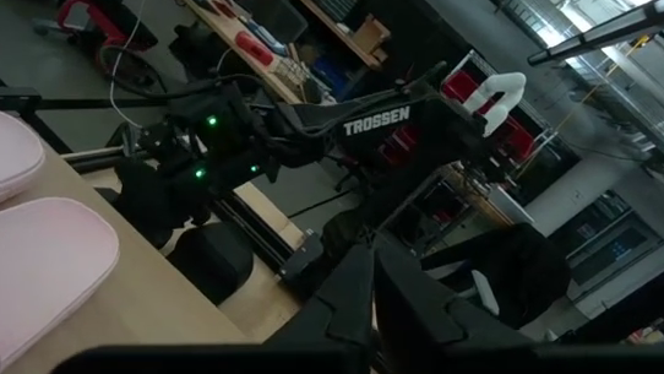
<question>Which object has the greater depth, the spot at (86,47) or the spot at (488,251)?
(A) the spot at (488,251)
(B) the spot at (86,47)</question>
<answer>B</answer>
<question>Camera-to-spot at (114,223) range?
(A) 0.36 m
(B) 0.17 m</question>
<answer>A</answer>
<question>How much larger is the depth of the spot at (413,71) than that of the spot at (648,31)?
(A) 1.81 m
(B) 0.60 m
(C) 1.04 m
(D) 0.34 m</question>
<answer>A</answer>
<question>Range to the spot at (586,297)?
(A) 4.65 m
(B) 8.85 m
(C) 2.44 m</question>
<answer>A</answer>
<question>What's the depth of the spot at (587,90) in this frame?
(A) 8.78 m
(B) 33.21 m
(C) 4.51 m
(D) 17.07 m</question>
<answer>C</answer>
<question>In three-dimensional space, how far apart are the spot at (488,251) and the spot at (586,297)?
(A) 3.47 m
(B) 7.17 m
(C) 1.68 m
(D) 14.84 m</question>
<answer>A</answer>
